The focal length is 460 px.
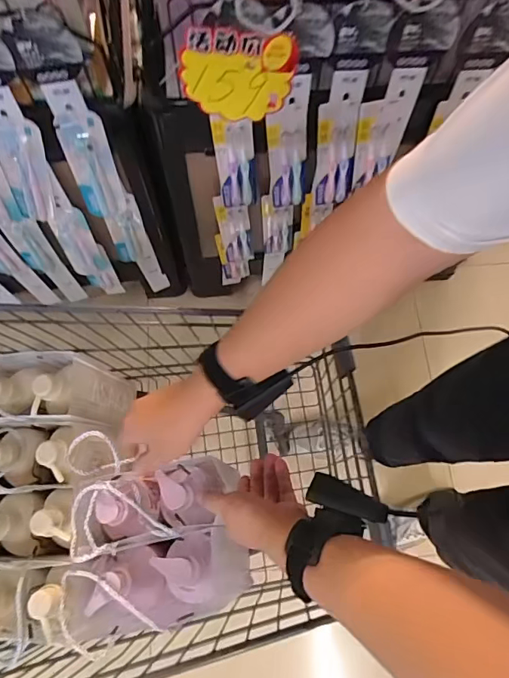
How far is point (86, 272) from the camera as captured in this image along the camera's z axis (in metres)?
1.112

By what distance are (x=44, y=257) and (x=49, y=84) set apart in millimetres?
478

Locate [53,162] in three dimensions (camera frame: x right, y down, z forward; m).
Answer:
(-0.353, -0.310, 0.807)

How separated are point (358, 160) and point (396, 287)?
1.748 ft

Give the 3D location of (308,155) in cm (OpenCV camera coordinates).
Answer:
(9.5, -32.3, 80.5)

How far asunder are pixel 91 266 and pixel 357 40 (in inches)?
29.24

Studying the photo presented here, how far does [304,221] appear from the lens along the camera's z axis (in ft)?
3.208

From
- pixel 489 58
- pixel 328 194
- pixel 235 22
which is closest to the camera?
pixel 235 22

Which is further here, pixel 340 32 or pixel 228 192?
pixel 228 192

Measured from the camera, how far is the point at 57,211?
911mm

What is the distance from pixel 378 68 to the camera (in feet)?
2.216

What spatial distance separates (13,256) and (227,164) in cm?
59.7

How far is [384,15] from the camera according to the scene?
613mm

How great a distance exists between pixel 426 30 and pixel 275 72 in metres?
0.212

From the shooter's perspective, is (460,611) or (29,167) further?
(29,167)

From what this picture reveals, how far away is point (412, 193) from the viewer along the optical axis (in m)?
0.300

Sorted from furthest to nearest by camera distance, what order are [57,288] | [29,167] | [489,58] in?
[57,288] > [29,167] > [489,58]

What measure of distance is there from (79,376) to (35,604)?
0.281 metres

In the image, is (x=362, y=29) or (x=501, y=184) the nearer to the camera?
(x=501, y=184)

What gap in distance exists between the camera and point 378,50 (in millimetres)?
656

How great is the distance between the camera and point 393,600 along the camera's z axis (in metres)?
0.314

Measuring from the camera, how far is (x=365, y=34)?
25.00 inches

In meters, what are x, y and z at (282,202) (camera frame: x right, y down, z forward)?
(0.054, -0.269, 0.905)
